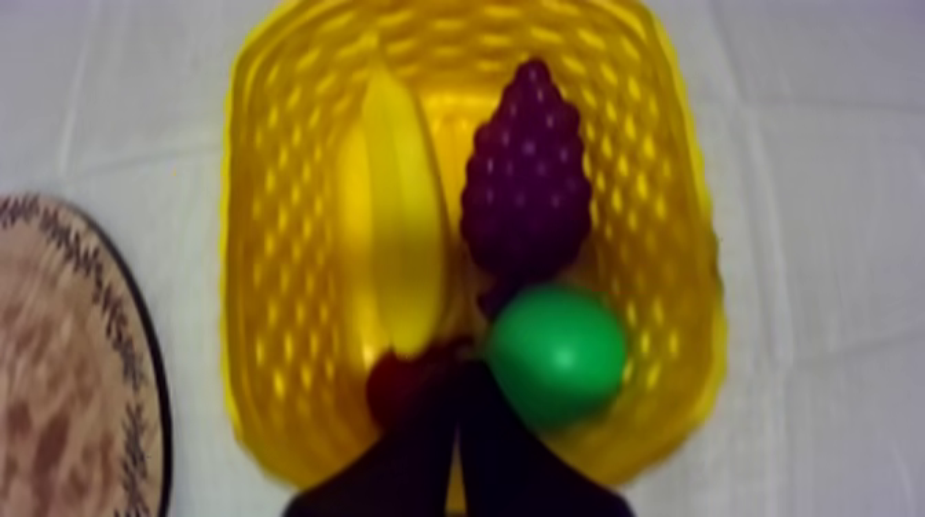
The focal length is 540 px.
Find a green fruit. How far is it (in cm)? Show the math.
Location: (556, 338)
Opposite edges: (528, 291), (590, 414)
Span in the image = √((590 - 528)² + (414 - 291)²) = 138 px
True span ≈ 5.9 cm
Depth = focal length · true span / span in the image = 540 · 5.9 / 138 = 23.1 cm
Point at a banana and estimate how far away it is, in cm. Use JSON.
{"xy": [406, 189], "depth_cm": 25.9}
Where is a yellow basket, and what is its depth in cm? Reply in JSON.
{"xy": [457, 43], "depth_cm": 25.4}
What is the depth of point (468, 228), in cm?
25.1
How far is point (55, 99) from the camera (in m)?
0.297
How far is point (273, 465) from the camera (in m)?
0.169
